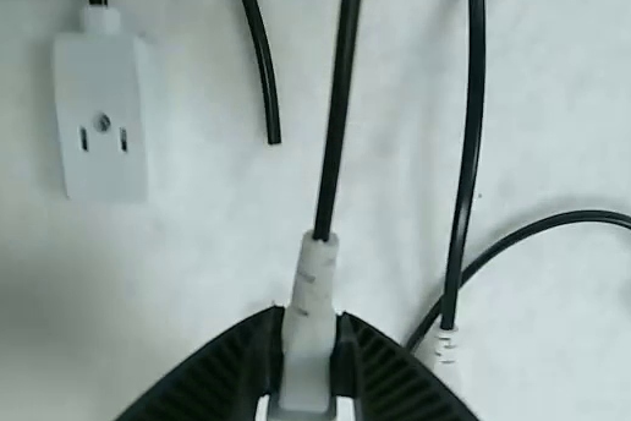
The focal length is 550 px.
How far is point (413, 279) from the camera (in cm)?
20.6
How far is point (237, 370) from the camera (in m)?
0.110
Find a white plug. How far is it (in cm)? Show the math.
Position in the image: (103, 70)
Opposite edges: (99, 7), (112, 201)
Span in pixels = √((112 - 99)² + (201 - 7)²) = 194 px
True span ≈ 5.8 cm
Depth = focal length × true span / span in pixels = 550 × 5.8 / 194 = 16.4 cm
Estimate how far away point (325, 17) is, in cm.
17.4
